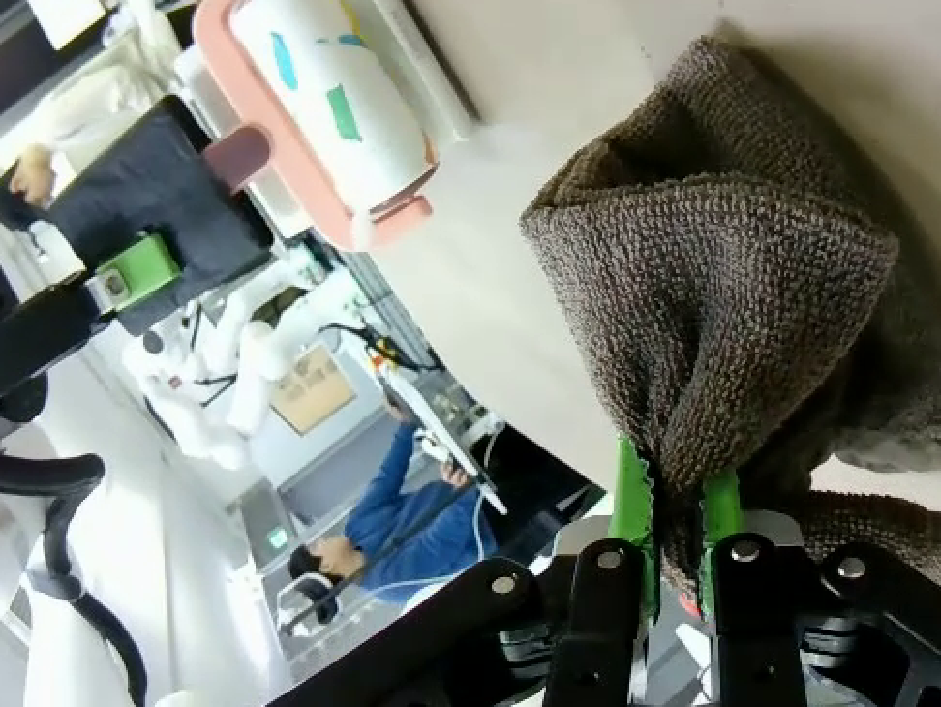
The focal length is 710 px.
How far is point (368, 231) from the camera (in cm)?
29.0
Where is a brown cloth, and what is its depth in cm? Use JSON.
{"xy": [732, 260], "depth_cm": 11.9}
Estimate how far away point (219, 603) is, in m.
3.754
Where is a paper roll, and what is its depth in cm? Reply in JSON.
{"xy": [303, 43], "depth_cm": 24.7}
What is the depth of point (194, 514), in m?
4.467
